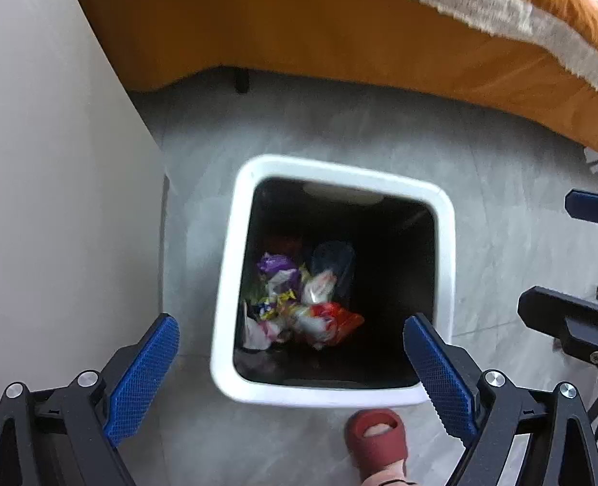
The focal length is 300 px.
Point [137, 273] and point [95, 235]: which one is nearer to the camera?
point [95, 235]

Could you estimate how far point [387, 198] is from the camera? Round it.
27 cm

What's the length of the vector from point [387, 198] to point [95, 235]? Round it.
28 cm

In this picture, how far from the camera is point [157, 277]? Round it.
42 cm

Next, the distance between point [370, 22] and point [276, 258]. Round it.
38 cm

Estimate the camera's range to point [276, 258]. Round it.
44 cm

how far away is point [175, 45] from the camera in this shot
Round it.
36 cm

Camera distance of point [370, 22]? Round it.
34 cm

